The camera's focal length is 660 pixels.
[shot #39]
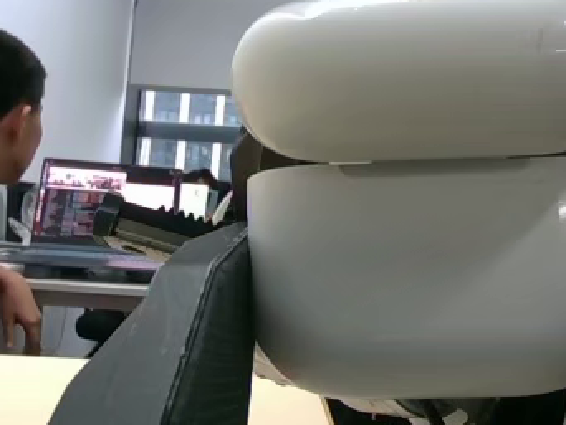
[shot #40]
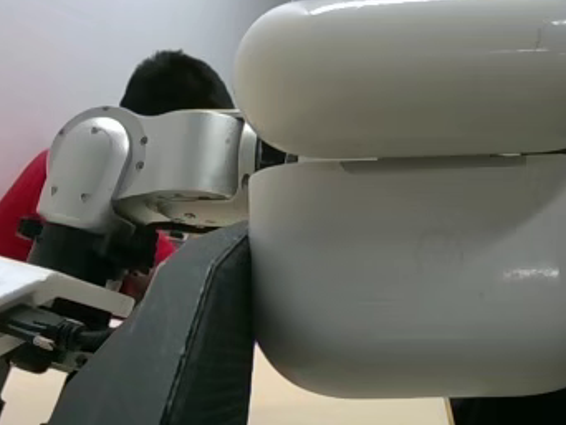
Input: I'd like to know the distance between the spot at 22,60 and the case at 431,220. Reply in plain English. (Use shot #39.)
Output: Just about 110.2 cm.
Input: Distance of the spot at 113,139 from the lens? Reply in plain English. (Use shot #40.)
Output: The depth is 33.4 cm.
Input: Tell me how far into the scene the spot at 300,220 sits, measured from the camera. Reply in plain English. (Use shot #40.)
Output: 9.0 cm, roughly.
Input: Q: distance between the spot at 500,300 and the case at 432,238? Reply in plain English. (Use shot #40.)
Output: Roughly 1.2 cm in a straight line.
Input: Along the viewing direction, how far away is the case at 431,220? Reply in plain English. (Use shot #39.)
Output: Close to 8.4 cm.
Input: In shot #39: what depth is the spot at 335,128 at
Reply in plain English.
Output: 8.2 cm from the camera.
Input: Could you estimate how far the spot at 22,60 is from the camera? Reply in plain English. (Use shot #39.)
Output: Close to 106.9 cm.
